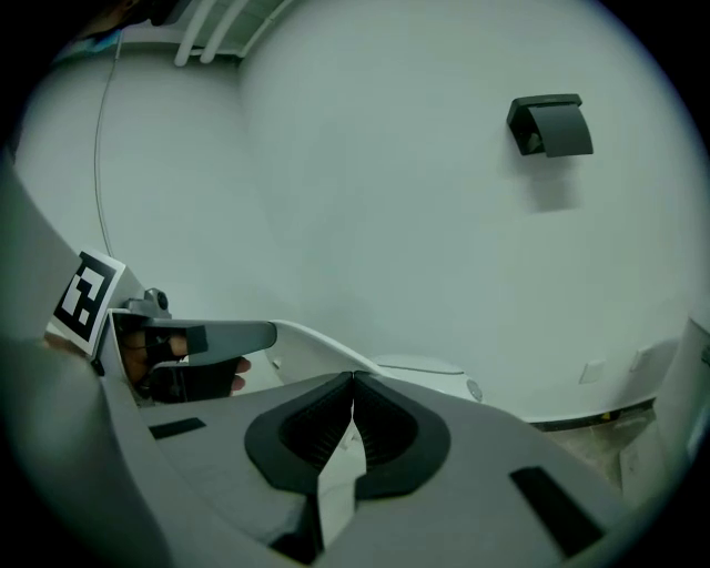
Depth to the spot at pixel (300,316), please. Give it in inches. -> 36.1 inches
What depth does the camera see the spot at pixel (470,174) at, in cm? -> 32.8 centimeters
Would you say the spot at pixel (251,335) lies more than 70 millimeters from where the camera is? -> Yes
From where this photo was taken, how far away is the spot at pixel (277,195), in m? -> 0.737 meters
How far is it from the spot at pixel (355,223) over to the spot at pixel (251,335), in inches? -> 20.4 inches
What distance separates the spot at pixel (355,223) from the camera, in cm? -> 56.1 centimeters
